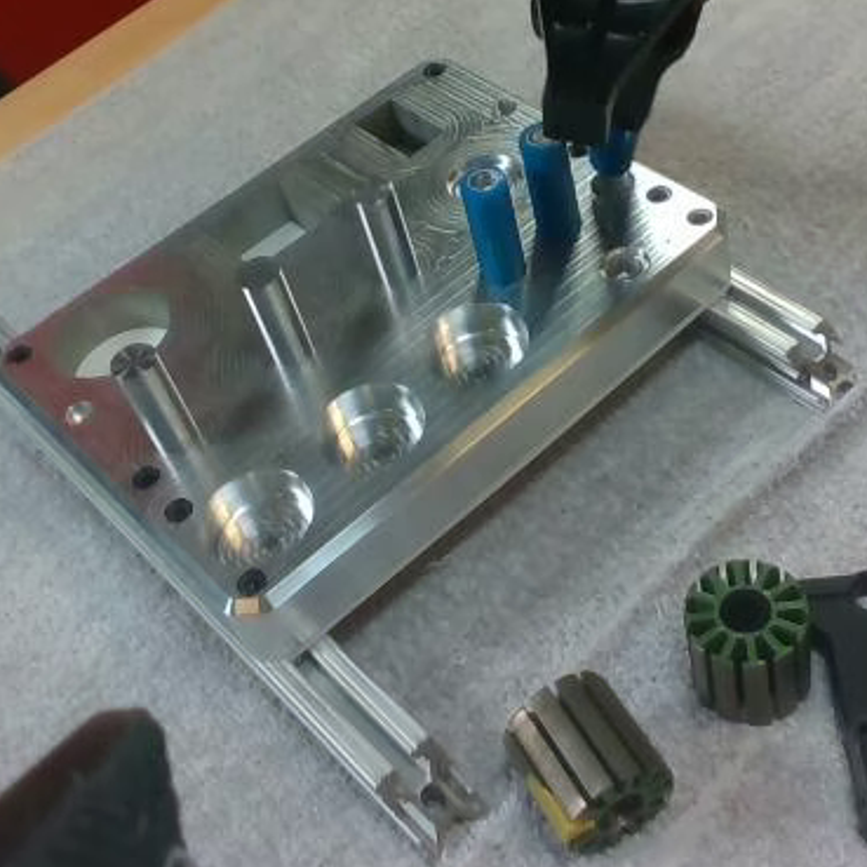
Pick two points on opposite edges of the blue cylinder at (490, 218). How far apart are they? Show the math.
Physical size ~ 4.7 cm
Edges: (480, 167), (504, 287)
Size in the image = sqrt((504 - 480)**2 + (287 - 167)**2) = 122 px
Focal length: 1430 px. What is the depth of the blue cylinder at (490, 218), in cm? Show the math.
Depth = focal length * physical size / size in the image = 1430 * 4.7 / 122 = 55.1 cm
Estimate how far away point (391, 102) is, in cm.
62.3
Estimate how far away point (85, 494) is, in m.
0.53
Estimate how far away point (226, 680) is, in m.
0.51
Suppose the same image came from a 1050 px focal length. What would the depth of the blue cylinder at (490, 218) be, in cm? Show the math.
Depth = focal length * physical size / size in the image = 1050 * 4.7 / 122 = 40.5 cm
